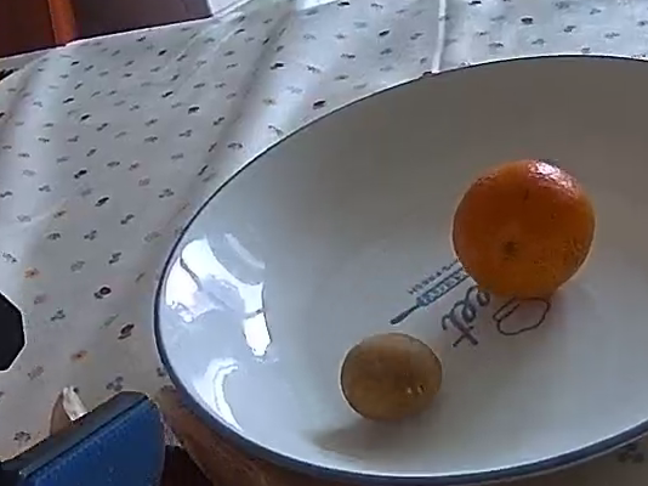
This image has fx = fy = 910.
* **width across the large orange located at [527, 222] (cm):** 4
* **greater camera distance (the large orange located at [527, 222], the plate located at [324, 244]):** plate
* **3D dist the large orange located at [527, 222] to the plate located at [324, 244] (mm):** 88
